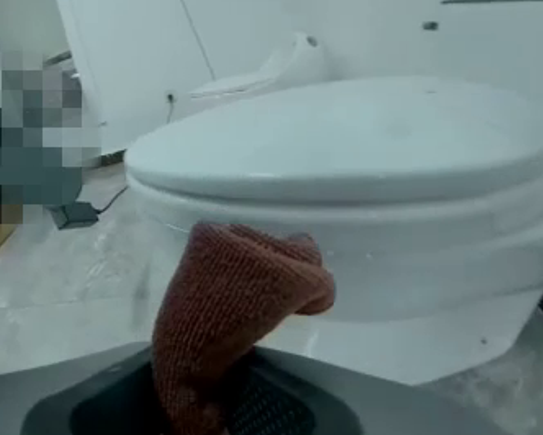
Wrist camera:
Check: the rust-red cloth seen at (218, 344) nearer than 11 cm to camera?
yes
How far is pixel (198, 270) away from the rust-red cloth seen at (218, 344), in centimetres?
2.6
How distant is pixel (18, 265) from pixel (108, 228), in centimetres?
42.0
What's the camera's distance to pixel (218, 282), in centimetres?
7.8
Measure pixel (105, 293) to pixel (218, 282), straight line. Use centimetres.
70.6
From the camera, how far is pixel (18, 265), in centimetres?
64.5
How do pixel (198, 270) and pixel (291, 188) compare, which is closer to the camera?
pixel (198, 270)
